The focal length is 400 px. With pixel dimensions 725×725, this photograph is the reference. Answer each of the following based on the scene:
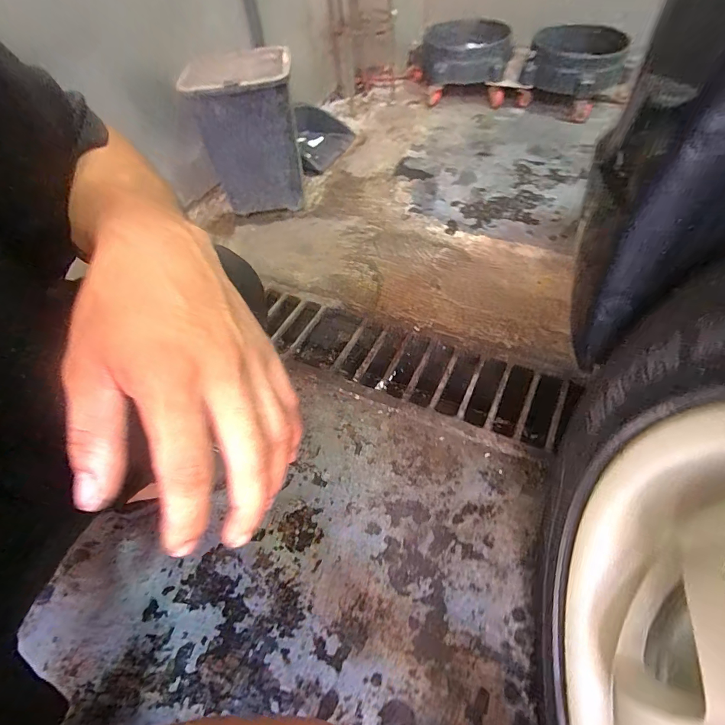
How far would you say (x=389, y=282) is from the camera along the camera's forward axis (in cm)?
89.9

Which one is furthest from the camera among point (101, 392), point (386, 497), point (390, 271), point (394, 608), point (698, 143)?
point (390, 271)

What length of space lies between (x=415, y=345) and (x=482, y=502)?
348 mm

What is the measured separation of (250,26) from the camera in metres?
1.055

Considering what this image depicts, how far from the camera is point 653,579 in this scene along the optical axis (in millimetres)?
335

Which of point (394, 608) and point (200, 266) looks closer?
point (200, 266)

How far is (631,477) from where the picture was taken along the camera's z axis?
30.8 cm

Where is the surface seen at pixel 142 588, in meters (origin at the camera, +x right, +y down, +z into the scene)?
(-0.303, 0.313, 0.541)

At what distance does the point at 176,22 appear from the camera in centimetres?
90.8

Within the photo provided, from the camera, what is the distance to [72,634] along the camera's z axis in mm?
494

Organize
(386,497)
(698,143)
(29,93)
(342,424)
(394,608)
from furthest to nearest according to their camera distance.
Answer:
1. (342,424)
2. (386,497)
3. (394,608)
4. (29,93)
5. (698,143)

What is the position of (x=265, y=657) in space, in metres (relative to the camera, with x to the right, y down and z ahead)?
(-0.123, 0.376, 0.493)

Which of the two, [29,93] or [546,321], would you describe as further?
[546,321]

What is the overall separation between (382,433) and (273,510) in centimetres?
21.2

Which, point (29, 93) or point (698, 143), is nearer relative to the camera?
point (698, 143)

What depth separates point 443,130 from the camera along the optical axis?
4.313ft

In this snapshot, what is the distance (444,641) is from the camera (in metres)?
0.489

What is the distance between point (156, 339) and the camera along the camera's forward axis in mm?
170

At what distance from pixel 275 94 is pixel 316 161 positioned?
12.57 inches

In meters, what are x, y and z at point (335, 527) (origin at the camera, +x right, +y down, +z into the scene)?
(-0.041, 0.247, 0.588)

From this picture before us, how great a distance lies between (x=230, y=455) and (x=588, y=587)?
0.367 m

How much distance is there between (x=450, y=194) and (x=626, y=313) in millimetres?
864

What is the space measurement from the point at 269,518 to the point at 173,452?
19.15 inches
